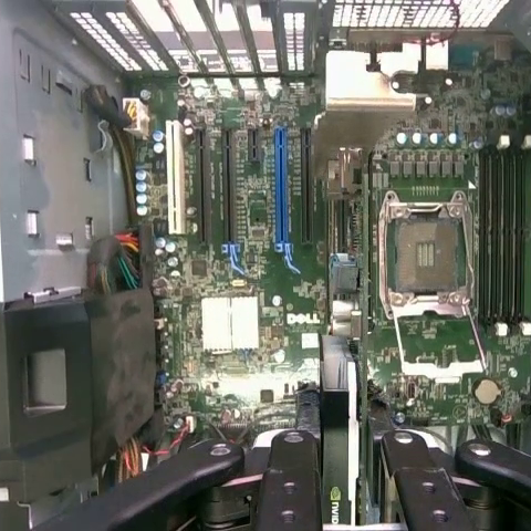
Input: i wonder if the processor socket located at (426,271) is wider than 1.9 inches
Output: yes
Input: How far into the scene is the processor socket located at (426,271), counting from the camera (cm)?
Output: 35.2
